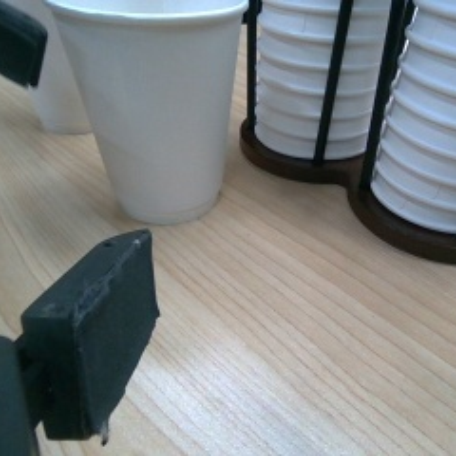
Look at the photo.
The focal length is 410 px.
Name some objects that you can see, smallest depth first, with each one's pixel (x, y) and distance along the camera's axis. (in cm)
white paper cup: [154, 80], 17.5 cm
stacked white cup lid: [295, 42], 23.3 cm
white paper cup: [56, 99], 29.1 cm

